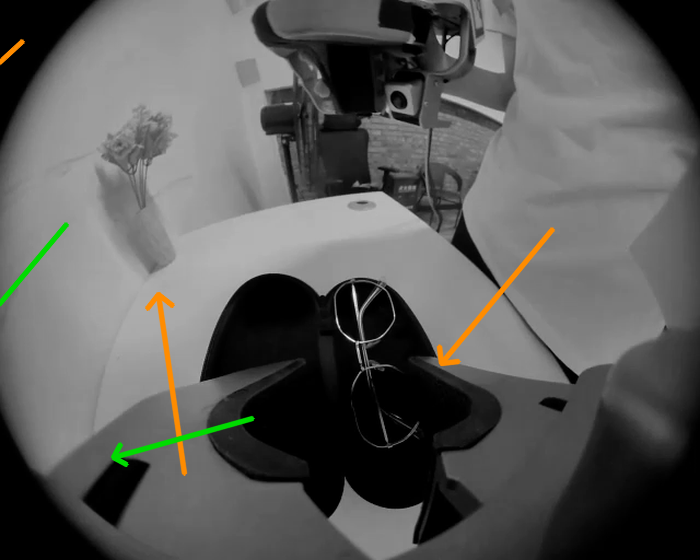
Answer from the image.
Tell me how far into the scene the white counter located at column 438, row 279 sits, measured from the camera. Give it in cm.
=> 20.6 cm.
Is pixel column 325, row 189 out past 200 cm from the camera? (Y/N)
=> N.
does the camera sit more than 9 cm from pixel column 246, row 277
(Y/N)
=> Y.
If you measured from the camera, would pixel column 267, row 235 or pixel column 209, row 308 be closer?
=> Pixel column 209, row 308.
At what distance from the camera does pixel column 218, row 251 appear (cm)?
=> 26.3 cm.
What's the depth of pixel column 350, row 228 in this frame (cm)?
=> 30.0 cm.
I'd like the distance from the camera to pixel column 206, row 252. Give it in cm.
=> 26.4 cm.
